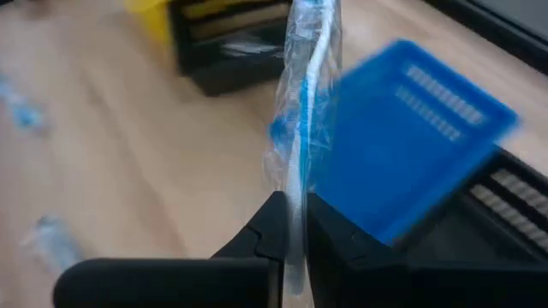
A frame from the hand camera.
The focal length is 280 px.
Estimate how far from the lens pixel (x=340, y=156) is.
Roughly 25.5cm.

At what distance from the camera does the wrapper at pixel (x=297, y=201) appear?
Roughly 10.0cm.

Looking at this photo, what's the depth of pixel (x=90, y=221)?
Roughly 24.6cm.

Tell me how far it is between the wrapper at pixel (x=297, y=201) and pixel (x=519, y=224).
Roughly 21.2cm.

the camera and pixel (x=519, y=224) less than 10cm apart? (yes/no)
No.

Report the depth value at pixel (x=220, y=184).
Roughly 25.3cm.

